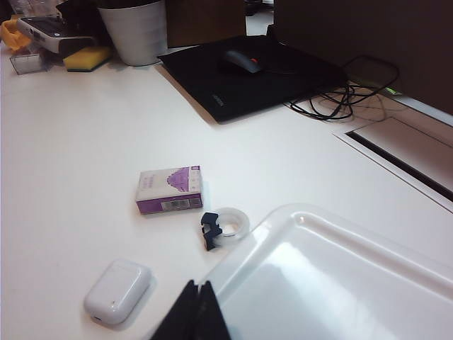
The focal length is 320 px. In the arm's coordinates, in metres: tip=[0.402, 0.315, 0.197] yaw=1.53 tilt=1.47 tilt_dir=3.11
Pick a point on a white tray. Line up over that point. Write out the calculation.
White tray: pixel (310, 275)
Where the gripper would land: below the picture
Error right in the picture ≈ 0.073 m
Error up in the picture ≈ 0.124 m
Picture right, in the arm's axes = (cos(yaw), sin(yaw)) = (cos(1.53), sin(1.53)) = (0.041, 0.999)
Picture up, in the arm's axes = (-sin(yaw), cos(yaw)) = (-0.999, 0.041)
Move = error right · picture right + error up · picture up = 0.073 · (0.041, 0.999) + 0.124 · (-0.999, 0.041) = (-0.121, 0.078) m
Target = tip + move = (0.402, 0.315) + (-0.121, 0.078) = (0.281, 0.393) m
Distance to move = √((-0.121)² + 0.078²) = 0.144 m
Lined up already (within 0.02 m)? 0.144 ≥ 0.02, so no
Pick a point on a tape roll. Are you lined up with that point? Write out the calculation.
Tape roll: pixel (233, 222)
Where the gripper would land: below the picture
Error right in the picture ≈ 0.002 m
Error up in the picture ≈ 0.186 m
Picture right, in the arm's axes = (cos(yaw), sin(yaw)) = (cos(1.53), sin(1.53)) = (0.041, 0.999)
Picture up, in the arm's axes = (-sin(yaw), cos(yaw)) = (-0.999, 0.041)
Move = error right · picture right + error up · picture up = 0.002 · (0.041, 0.999) + 0.186 · (-0.999, 0.041) = (-0.186, 0.010) m
Target = tip + move = (0.402, 0.315) + (-0.186, 0.010) = (0.216, 0.325) m
Distance to move = √((-0.186)² + 0.010²) = 0.186 m
Lined up (within 0.02 m)? 0.186 ≥ 0.02, so no
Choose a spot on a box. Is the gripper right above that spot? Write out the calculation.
Box: pixel (168, 189)
Where the gripper would land: below the picture
Error right in the picture ≈ -0.072 m
Error up in the picture ≈ 0.223 m
Picture right, in the arm's axes = (cos(yaw), sin(yaw)) = (cos(1.53), sin(1.53)) = (0.041, 0.999)
Picture up, in the arm's axes = (-sin(yaw), cos(yaw)) = (-0.999, 0.041)
Move = error right · picture right + error up · picture up = -0.072 · (0.041, 0.999) + 0.223 · (-0.999, 0.041) = (-0.226, -0.063) m
Target = tip + move = (0.402, 0.315) + (-0.226, -0.063) = (0.176, 0.252) m
Distance to move = √((-0.226)² + (-0.063)²) = 0.235 m
Lined up (within 0.02 m)? 0.235 ≥ 0.02, so no
